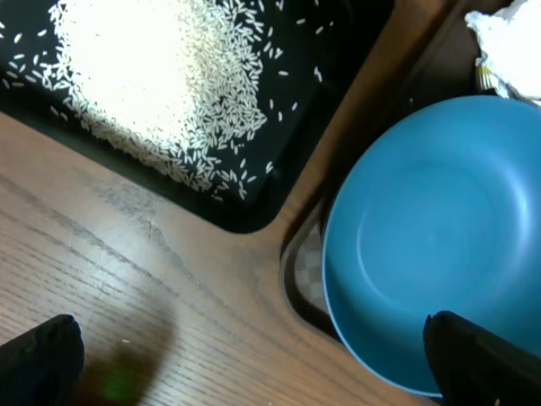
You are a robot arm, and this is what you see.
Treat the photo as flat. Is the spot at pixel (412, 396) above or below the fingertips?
below
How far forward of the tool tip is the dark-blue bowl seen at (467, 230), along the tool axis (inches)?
6.9
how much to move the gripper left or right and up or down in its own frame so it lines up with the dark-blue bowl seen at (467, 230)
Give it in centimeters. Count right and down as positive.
16.9, 7.2
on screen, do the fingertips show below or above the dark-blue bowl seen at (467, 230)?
below
